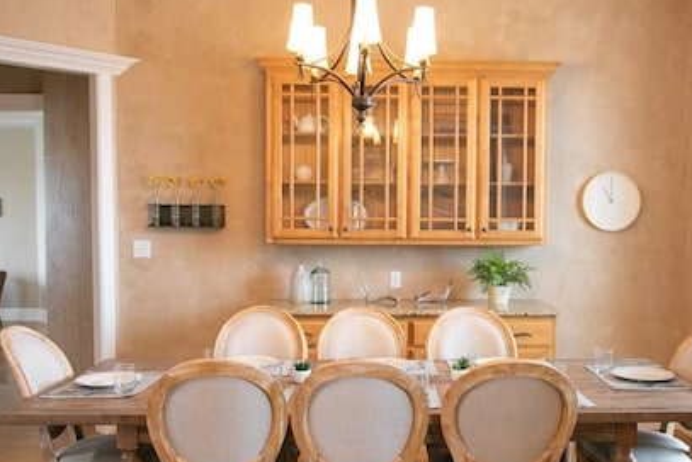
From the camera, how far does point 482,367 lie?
2.32 metres

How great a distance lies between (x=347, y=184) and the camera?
14.7 ft

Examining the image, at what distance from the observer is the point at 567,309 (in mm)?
4724

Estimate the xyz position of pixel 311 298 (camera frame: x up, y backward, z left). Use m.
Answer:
(-0.44, -4.64, 0.22)

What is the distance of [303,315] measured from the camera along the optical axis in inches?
166

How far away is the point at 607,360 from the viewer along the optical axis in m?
2.94

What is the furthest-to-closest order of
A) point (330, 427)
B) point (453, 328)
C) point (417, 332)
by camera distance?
point (417, 332)
point (453, 328)
point (330, 427)

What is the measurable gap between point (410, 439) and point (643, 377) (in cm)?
111

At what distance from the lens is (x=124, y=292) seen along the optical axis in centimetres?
484

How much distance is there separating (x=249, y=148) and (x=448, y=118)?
1315mm

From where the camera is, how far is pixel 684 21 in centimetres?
468

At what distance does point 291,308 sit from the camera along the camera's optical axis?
440 centimetres

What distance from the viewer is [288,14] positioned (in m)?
4.76

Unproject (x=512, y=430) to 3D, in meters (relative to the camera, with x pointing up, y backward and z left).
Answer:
(-0.68, -2.38, -0.57)

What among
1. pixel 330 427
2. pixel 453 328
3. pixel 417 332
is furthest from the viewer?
pixel 417 332

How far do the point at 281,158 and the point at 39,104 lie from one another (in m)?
3.05

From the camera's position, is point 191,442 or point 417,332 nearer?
point 191,442

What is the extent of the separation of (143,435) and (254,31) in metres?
2.98

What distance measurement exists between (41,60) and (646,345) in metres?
4.25

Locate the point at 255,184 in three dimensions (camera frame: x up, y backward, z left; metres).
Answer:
(0.30, -4.80, 0.59)

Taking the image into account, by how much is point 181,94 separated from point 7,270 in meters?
6.65

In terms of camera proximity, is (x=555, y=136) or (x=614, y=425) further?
(x=555, y=136)

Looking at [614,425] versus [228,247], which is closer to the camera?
[614,425]
